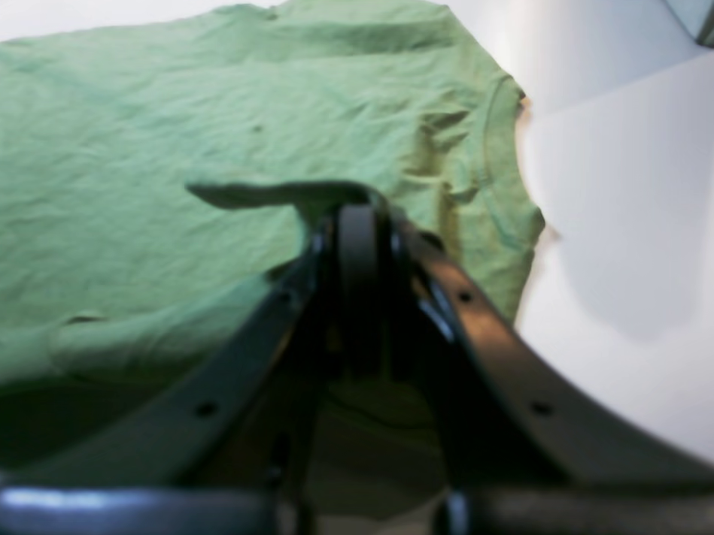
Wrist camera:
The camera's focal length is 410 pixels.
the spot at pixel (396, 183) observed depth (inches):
10.6
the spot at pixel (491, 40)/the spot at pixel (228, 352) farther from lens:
spot at pixel (491, 40)
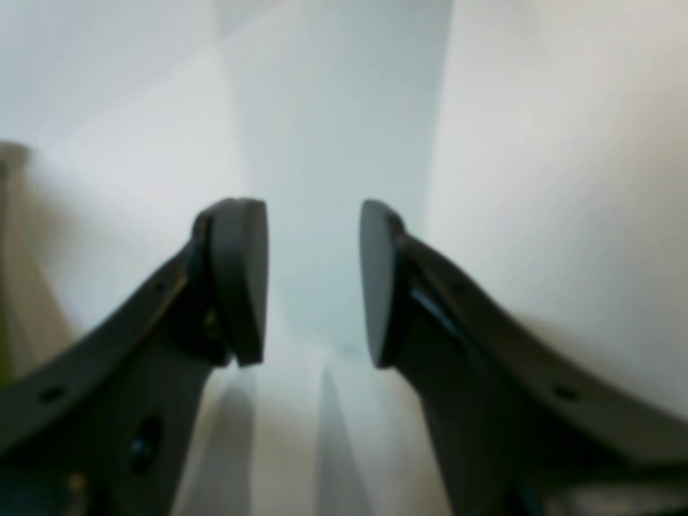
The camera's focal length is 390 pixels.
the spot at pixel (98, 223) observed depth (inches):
6.9
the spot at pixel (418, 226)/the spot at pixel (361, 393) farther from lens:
spot at pixel (418, 226)
